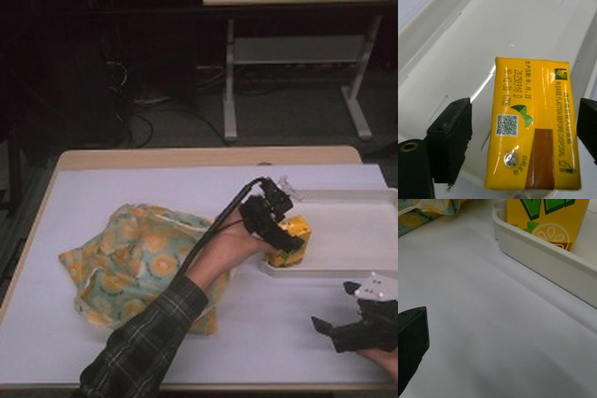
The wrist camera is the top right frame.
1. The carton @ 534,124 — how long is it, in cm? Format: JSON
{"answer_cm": 6.2}
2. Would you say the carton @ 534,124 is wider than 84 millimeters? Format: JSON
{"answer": false}
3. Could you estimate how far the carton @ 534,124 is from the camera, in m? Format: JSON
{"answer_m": 0.083}
